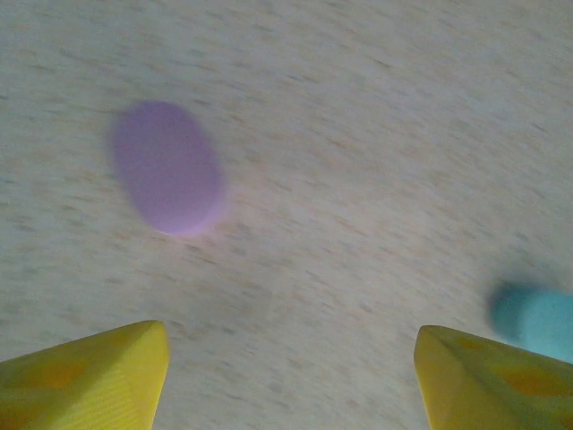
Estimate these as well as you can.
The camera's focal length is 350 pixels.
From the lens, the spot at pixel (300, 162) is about 18.5 centimeters away.
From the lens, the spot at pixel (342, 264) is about 18.8 centimeters away.
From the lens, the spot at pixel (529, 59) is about 21.7 centimeters away.
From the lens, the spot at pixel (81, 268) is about 16.2 centimeters away.
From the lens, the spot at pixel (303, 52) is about 18.7 centimeters away.
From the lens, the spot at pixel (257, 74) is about 18.2 centimeters away.
